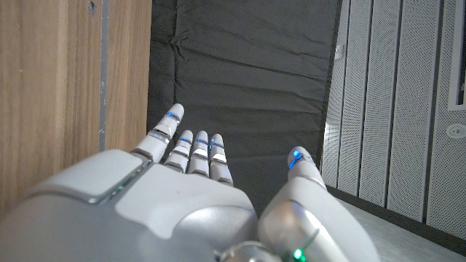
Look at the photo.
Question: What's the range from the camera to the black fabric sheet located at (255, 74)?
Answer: about 70.6 cm

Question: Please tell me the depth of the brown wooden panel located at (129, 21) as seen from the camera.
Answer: about 31.6 cm

